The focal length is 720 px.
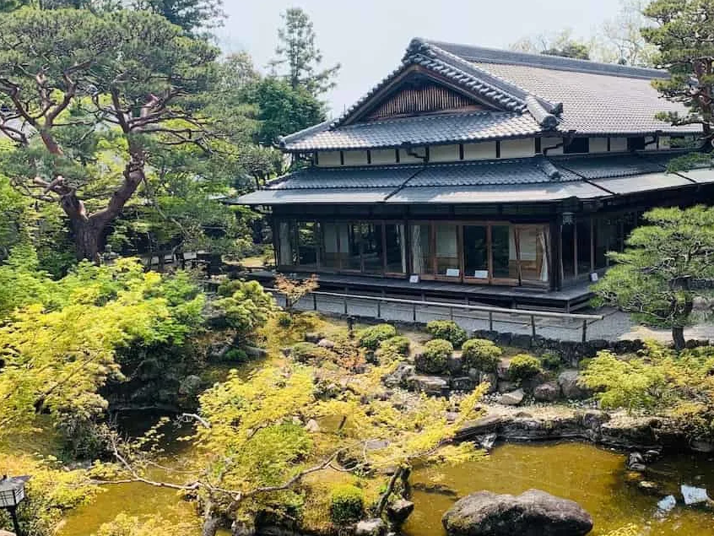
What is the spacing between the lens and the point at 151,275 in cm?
1635

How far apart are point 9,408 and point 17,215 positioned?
52.9 ft

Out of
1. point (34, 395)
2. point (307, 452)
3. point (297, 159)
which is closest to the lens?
point (34, 395)

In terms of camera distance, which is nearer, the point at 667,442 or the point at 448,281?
the point at 667,442

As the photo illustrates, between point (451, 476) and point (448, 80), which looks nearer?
point (451, 476)

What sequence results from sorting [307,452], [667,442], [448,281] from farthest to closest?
[448,281] → [667,442] → [307,452]

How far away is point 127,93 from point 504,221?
12.4 metres

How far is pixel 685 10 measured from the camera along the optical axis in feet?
69.3

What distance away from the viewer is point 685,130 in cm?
2751

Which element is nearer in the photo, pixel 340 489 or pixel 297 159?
pixel 340 489

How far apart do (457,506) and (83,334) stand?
21.7 ft

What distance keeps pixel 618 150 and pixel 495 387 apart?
465 inches

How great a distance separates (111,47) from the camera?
73.4ft

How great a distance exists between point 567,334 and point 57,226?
17.6 m

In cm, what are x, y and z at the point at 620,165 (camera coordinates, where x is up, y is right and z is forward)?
(340, 879, 2350)

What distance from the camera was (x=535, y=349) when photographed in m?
17.9

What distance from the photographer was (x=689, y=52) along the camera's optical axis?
20.9 m

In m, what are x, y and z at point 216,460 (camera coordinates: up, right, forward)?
(-2.93, -2.12, 10.91)

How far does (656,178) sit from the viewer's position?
23.4m

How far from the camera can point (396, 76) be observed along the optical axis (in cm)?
2581

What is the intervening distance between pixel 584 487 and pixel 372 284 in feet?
39.4

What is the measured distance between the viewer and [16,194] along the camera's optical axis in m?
23.1

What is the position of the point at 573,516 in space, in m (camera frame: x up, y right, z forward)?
(-4.07, 3.55, 11.26)
